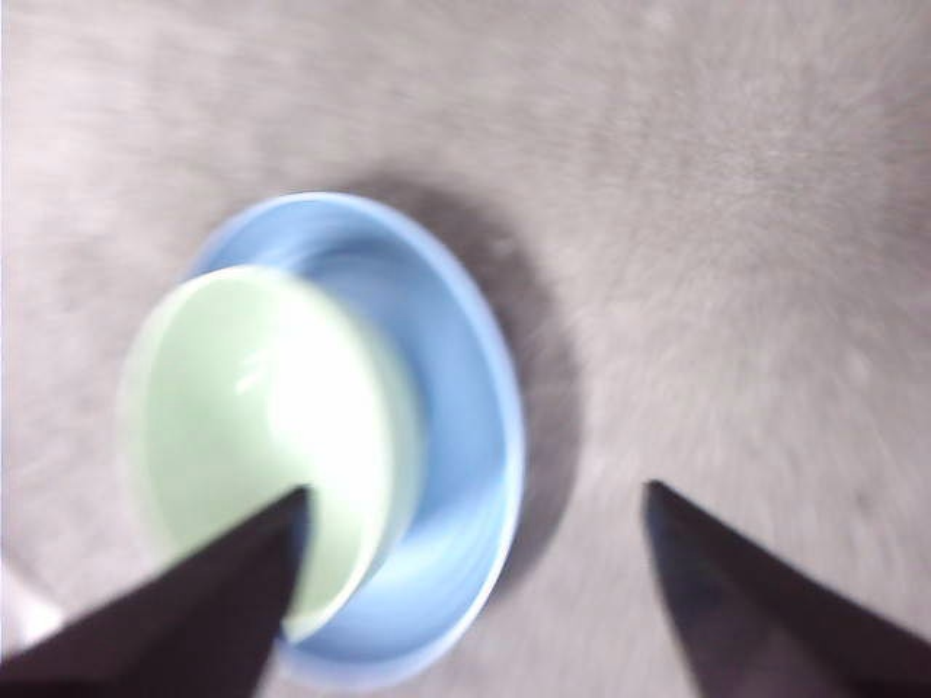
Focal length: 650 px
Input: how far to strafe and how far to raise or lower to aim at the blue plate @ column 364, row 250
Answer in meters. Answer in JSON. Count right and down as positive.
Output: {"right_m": -0.048, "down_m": -0.010}
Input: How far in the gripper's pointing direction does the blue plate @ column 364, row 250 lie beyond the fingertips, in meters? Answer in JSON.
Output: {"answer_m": 0.167}
